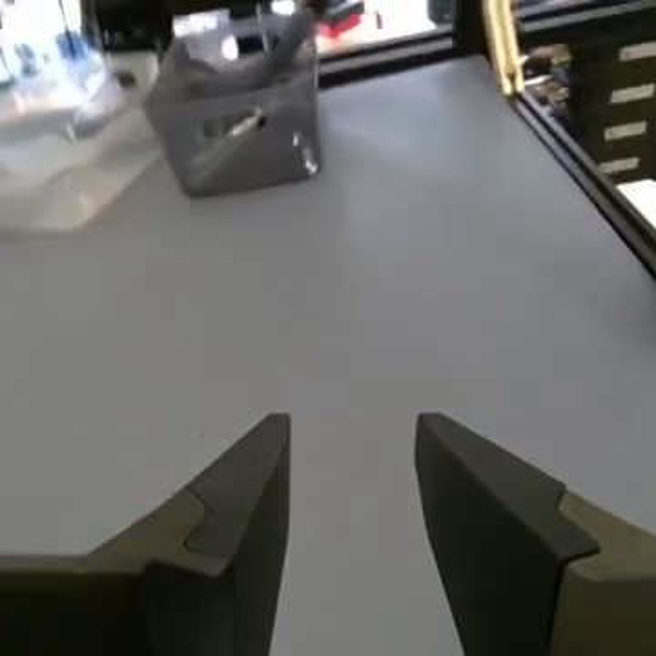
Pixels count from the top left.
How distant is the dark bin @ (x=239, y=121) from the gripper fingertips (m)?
0.40 m
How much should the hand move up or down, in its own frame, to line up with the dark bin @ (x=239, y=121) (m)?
up 0.05 m
